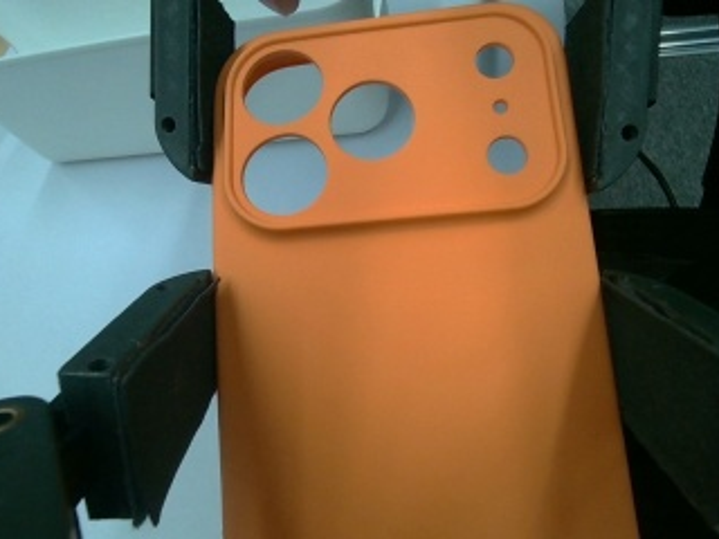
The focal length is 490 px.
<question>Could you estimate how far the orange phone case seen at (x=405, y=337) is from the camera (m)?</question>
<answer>Roughly 0.084 m</answer>
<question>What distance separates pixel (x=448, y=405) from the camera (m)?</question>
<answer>Roughly 0.082 m</answer>
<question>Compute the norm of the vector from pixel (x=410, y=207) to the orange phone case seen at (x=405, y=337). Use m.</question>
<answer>Roughly 0.023 m</answer>
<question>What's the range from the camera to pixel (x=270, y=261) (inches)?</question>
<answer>Roughly 3.5 in</answer>
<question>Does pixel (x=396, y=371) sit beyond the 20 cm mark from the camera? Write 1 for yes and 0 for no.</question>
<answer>0</answer>
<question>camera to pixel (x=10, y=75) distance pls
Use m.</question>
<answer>Roughly 0.278 m</answer>
